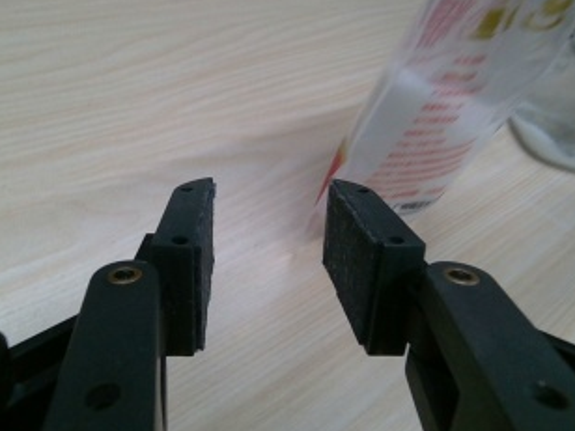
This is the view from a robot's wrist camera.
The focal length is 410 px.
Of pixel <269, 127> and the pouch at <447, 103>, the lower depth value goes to the pouch at <447, 103>.
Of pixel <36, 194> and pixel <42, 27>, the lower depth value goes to pixel <36, 194>.
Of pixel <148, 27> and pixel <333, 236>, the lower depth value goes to pixel <333, 236>.
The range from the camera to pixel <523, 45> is 5.7 inches.
